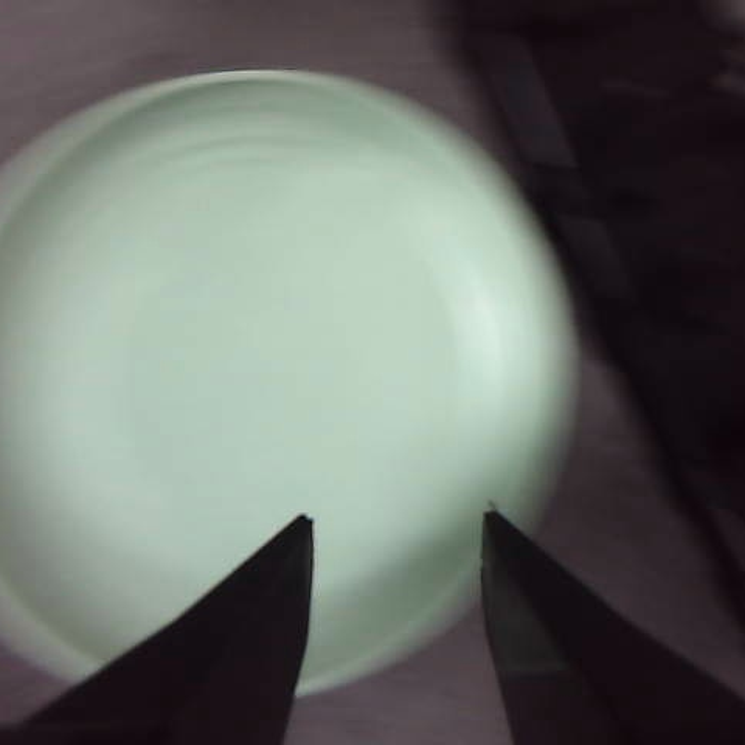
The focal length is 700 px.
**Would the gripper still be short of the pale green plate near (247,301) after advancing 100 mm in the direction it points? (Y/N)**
Y

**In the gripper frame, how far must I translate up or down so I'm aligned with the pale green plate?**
You need 2 mm up.

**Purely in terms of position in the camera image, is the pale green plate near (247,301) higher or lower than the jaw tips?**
The pale green plate near (247,301) is higher in the camera image.

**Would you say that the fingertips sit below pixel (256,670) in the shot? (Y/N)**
N.

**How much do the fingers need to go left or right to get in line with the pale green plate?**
Maybe 56 mm left.

